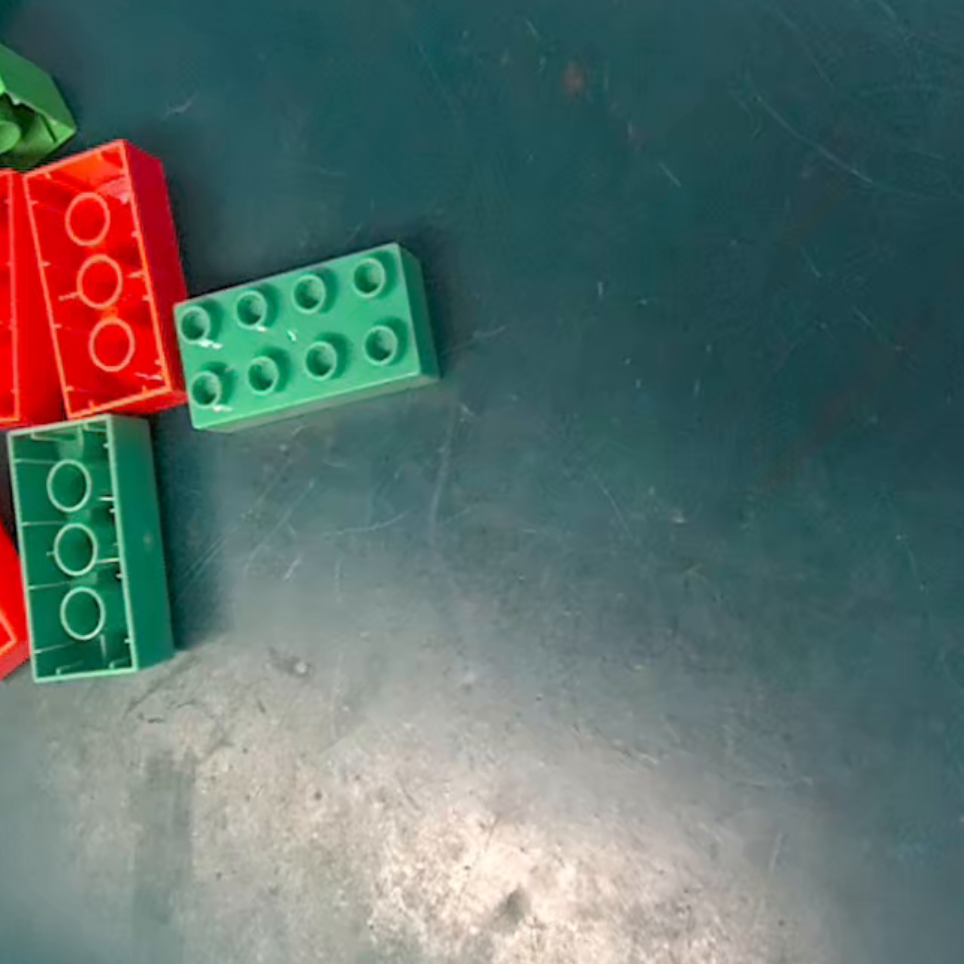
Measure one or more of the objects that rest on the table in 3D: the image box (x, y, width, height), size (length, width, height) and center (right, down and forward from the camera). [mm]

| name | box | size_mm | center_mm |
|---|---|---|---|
| red toy brick | [24, 142, 161, 276] | [66, 36, 22] | [-97, -48, 274] |

